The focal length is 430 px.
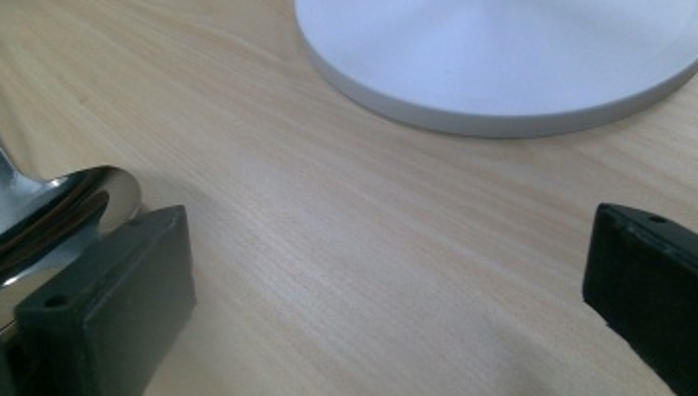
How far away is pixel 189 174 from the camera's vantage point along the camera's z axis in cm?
18.8

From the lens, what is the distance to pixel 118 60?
24.2cm

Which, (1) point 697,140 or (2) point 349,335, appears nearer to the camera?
(2) point 349,335

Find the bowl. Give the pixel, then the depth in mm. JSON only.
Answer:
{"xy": [22, 225], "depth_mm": 183}

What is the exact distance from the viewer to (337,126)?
0.629ft

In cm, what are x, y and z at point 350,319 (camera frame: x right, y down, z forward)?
(0.1, 4.0, 14.4)

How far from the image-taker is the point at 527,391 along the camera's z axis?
125mm

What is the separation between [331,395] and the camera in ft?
0.434

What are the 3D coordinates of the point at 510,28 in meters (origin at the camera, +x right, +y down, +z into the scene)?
(0.074, -0.078, 0.197)

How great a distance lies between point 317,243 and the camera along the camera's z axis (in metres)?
0.161

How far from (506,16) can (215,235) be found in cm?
16.4

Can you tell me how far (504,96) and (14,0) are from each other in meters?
0.336

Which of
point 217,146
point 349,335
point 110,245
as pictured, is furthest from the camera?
point 217,146

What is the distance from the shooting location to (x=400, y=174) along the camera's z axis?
0.569 ft

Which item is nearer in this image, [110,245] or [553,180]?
[110,245]

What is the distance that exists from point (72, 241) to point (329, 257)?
0.348 ft

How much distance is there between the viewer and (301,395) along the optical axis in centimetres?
13.3

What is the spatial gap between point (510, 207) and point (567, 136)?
42 millimetres
